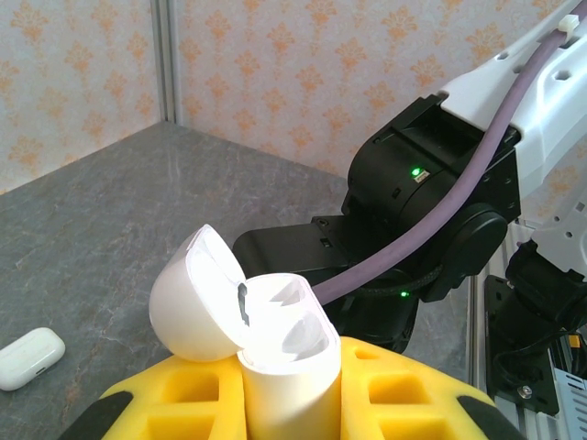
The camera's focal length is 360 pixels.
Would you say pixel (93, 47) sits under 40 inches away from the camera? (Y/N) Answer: Y.
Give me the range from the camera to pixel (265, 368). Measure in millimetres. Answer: 66 millimetres from the camera.
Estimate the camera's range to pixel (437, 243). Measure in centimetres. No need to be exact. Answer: Pixel (437, 243) sits about 17 centimetres away.
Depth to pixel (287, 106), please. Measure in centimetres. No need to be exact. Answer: It's 77 centimetres away.
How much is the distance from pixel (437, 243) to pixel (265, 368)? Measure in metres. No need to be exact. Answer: Close to 0.13 metres.
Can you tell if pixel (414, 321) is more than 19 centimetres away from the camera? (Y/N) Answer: Y.
